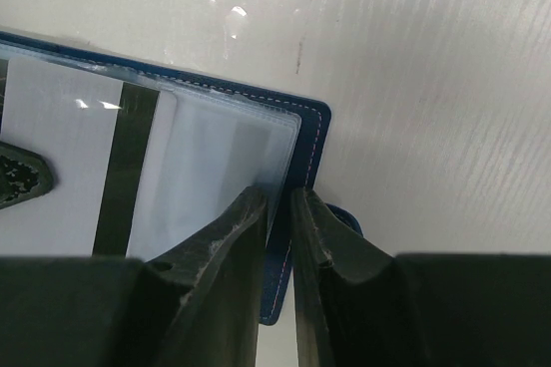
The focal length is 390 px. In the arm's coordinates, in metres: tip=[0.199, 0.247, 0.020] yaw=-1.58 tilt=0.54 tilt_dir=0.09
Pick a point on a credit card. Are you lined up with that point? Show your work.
Credit card: pixel (63, 151)
Where the gripper would land: (282, 193)
Gap right in the image ≈ -0.087 m
Gap up in the image ≈ 0.015 m
Image right, in the arm's axes = (cos(yaw), sin(yaw)) = (cos(-1.58), sin(-1.58)) = (-0.009, -1.000)
Image up, in the arm's axes = (-sin(yaw), cos(yaw)) = (1.000, -0.009)
Move = gap right * image right + gap up * image up = -0.087 * (-0.009, -1.000) + 0.015 * (1.000, -0.009) = (0.016, 0.087) m
Goal = tip + move = (0.199, 0.247) + (0.016, 0.087) = (0.215, 0.334) m
Distance to move = sqrt(0.016^2 + 0.087^2) = 0.088 m
Lined up (within 0.02 m)? 0.088 >= 0.02, so no
